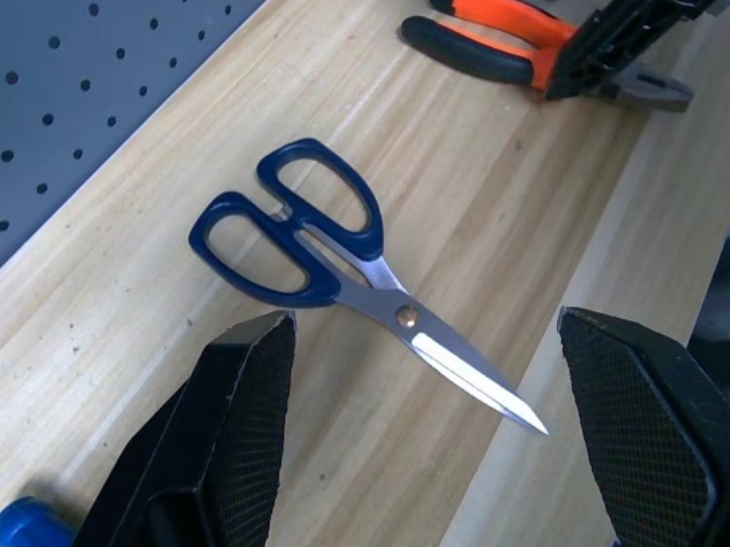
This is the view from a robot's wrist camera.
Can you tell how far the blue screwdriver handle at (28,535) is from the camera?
About 7.0in from the camera.
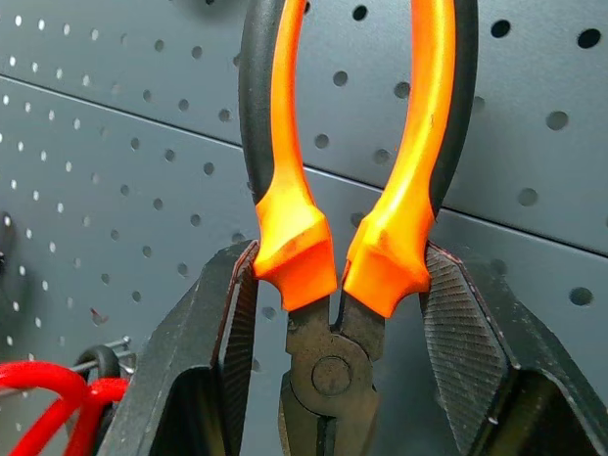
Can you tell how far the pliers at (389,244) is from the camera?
About 3.3in from the camera.
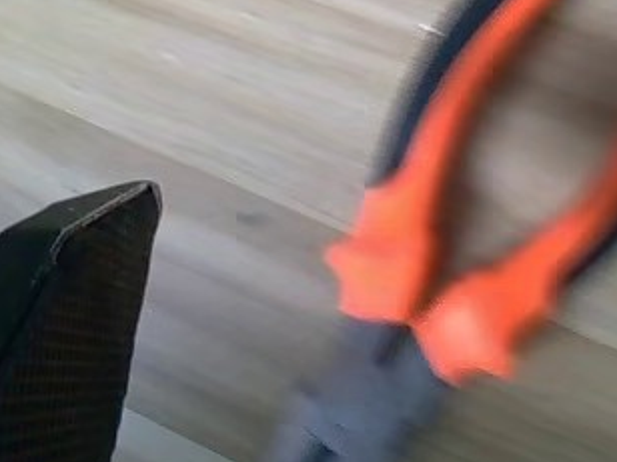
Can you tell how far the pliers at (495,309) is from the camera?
About 6.0in from the camera.
